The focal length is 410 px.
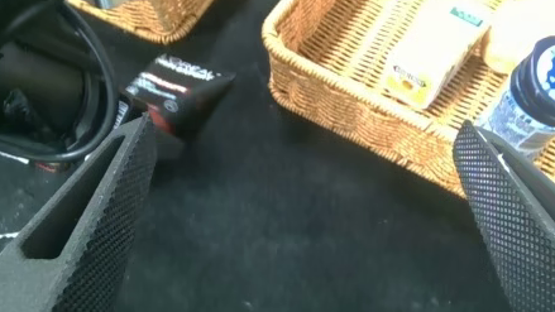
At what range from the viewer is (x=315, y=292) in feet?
0.913

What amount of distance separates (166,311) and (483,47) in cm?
30.8

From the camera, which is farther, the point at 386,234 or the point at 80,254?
the point at 386,234

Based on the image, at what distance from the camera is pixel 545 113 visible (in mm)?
234

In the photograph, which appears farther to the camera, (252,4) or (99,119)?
(252,4)

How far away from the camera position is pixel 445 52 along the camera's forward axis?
0.293m

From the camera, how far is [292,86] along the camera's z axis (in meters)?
0.315

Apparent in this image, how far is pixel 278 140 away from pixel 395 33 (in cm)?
14.4

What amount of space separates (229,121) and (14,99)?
0.165 meters

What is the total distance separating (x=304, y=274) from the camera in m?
0.283

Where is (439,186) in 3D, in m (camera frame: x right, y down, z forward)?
(0.119, 0.022, 0.303)

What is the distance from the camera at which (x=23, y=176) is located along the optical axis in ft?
1.073

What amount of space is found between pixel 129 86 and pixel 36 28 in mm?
127

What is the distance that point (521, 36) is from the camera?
30.2 centimetres

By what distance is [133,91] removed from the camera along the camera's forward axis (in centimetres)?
32.0

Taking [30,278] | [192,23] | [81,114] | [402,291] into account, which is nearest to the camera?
[30,278]

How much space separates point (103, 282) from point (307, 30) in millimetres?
297

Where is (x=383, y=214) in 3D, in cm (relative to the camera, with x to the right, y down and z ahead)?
(7.6, 4.2, 29.7)

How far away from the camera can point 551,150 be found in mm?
304

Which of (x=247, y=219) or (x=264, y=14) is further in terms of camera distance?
(x=264, y=14)

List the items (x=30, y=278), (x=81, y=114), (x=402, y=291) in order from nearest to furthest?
(x=30, y=278) < (x=81, y=114) < (x=402, y=291)

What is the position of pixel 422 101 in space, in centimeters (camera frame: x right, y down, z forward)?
(10.9, -4.1, 30.8)

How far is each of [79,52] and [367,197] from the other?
0.693 ft
